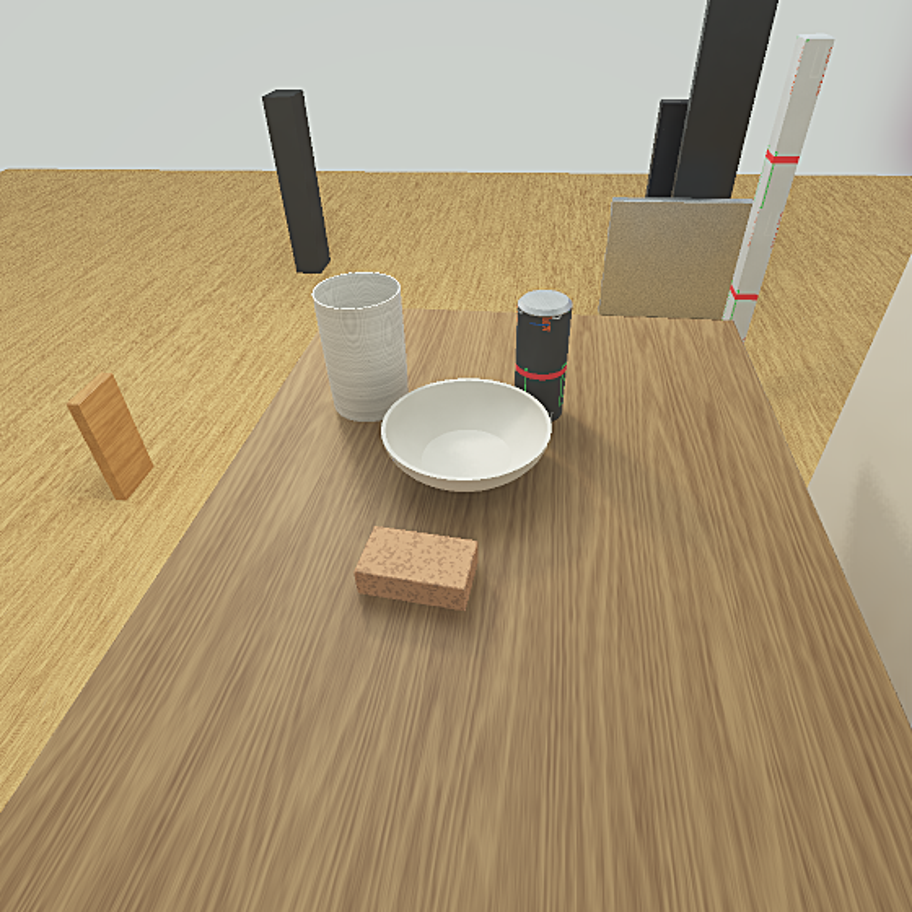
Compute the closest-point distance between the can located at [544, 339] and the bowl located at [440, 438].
8 mm
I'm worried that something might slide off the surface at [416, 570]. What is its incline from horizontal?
0 degrees
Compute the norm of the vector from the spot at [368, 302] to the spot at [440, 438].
177 mm
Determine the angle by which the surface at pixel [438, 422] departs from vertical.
52 degrees
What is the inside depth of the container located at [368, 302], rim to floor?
133 mm
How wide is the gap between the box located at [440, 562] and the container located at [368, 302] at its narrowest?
186 mm
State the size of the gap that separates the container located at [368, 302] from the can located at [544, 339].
119 mm
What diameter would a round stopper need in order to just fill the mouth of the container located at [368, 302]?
86 mm
